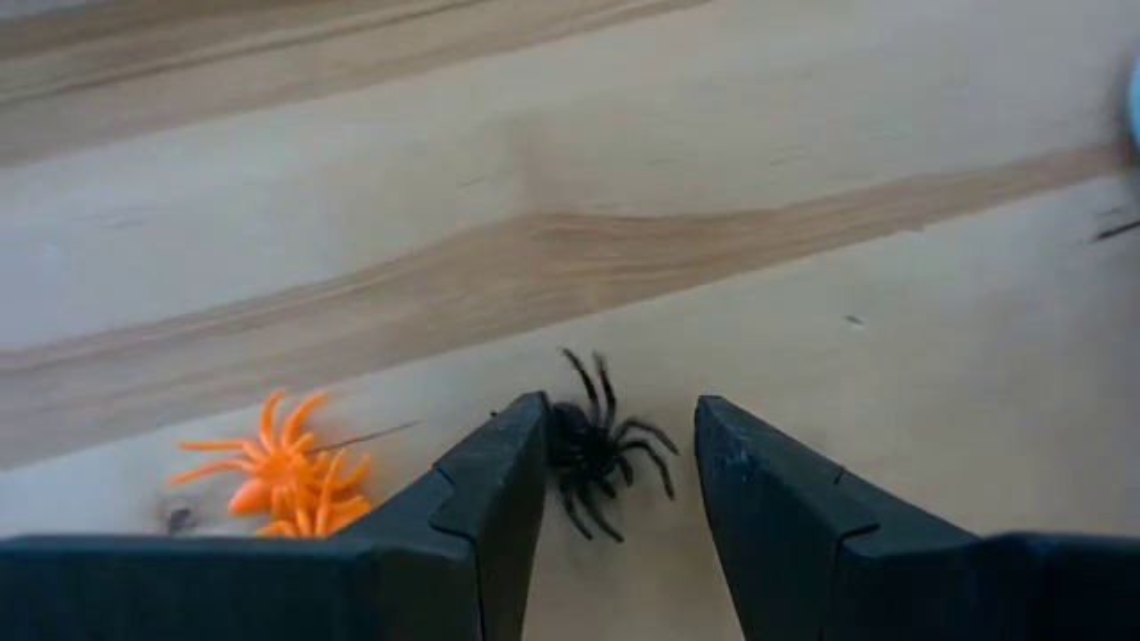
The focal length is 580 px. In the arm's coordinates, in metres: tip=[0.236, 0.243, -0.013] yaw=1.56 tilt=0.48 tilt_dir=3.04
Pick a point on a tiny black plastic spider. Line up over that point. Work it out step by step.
Tiny black plastic spider: pixel (588, 446)
Going straight down, the gripper lands at: (627, 426)
Error right in the picture ≈ -0.008 m
Error up in the picture ≈ -0.003 m
Picture right, in the arm's axes = (cos(yaw), sin(yaw)) = (cos(1.56), sin(1.56)) = (0.011, 1.000)
Picture up, in the arm's axes = (-sin(yaw), cos(yaw)) = (-1.000, 0.011)
Move = error right * picture right + error up * picture up = -0.008 * (0.011, 1.000) + (-0.003) * (-1.000, 0.011) = (0.003, -0.008) m
New position = tip + move = (0.236, 0.243) + (0.003, -0.008) = (0.239, 0.235) m
Length of the move = sqrt(0.003^2 + (-0.008)^2) = 0.009 m
Already lined up (within 0.02 m)? 0.009 < 0.02, so yes
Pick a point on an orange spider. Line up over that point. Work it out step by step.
Orange spider: pixel (278, 465)
Going straight down, the gripper lands at: (627, 426)
Error right in the picture ≈ -0.063 m
Error up in the picture ≈ -0.007 m
Picture right, in the arm's axes = (cos(yaw), sin(yaw)) = (cos(1.56), sin(1.56)) = (0.011, 1.000)
Picture up, in the arm's axes = (-sin(yaw), cos(yaw)) = (-1.000, 0.011)
Move = error right * picture right + error up * picture up = -0.063 * (0.011, 1.000) + (-0.007) * (-1.000, 0.011) = (0.006, -0.063) m
New position = tip + move = (0.236, 0.243) + (0.006, -0.063) = (0.242, 0.180) m
Length of the move = sqrt(0.006^2 + (-0.063)^2) = 0.063 m
Already lined up (within 0.02 m)? 0.063 >= 0.02, so no
